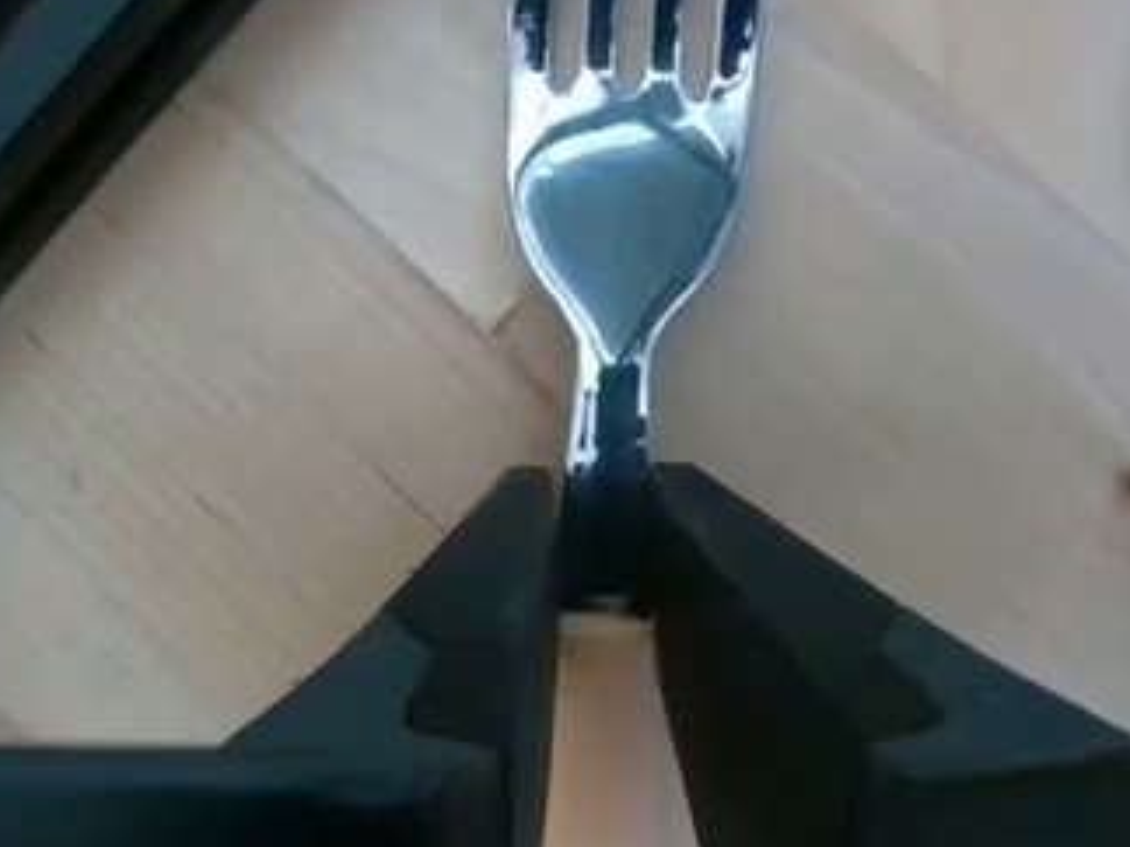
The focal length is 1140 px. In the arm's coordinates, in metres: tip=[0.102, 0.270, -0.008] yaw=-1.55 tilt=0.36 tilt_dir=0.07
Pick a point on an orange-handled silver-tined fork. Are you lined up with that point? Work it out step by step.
Orange-handled silver-tined fork: pixel (627, 211)
Where the gripper would land: (580, 508)
Offset right in the image: about 0.005 m
Offset up in the image: about 0.028 m
Image right, in the arm's axes = (cos(yaw), sin(yaw)) = (cos(-1.55), sin(-1.55)) = (0.021, -1.000)
Image up, in the arm's axes = (-sin(yaw), cos(yaw)) = (1.000, 0.021)
Move = offset right * image right + offset up * image up = 0.005 * (0.021, -1.000) + 0.028 * (1.000, 0.021) = (0.028, -0.004) m
Goal = tip + move = (0.102, 0.270) + (0.028, -0.004) = (0.130, 0.266) m
Distance to move = sqrt(0.028^2 + (-0.004)^2) = 0.028 m
Lined up (within 0.02 m)? 0.028 >= 0.02, so no
